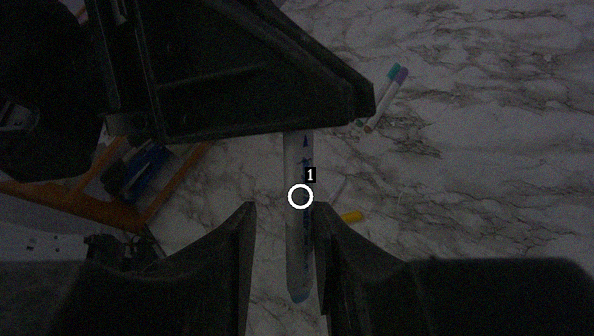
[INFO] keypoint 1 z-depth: 13cm
